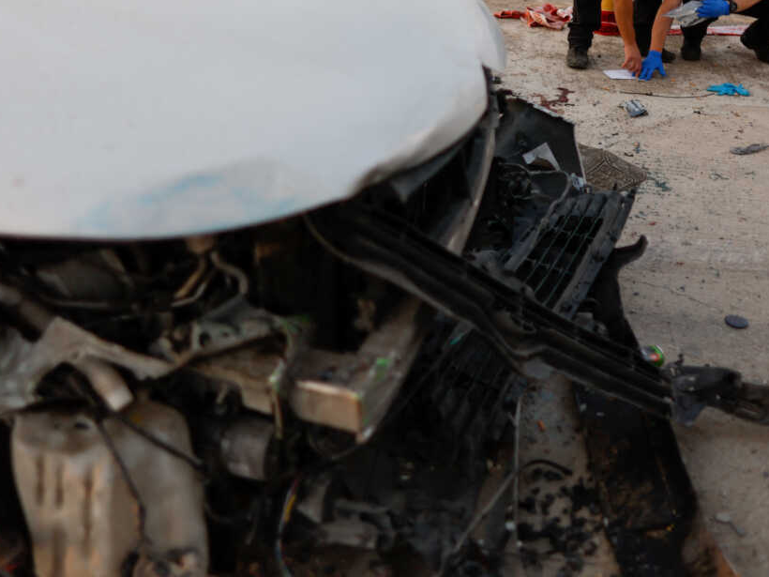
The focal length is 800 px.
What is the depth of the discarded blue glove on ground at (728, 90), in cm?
494.9
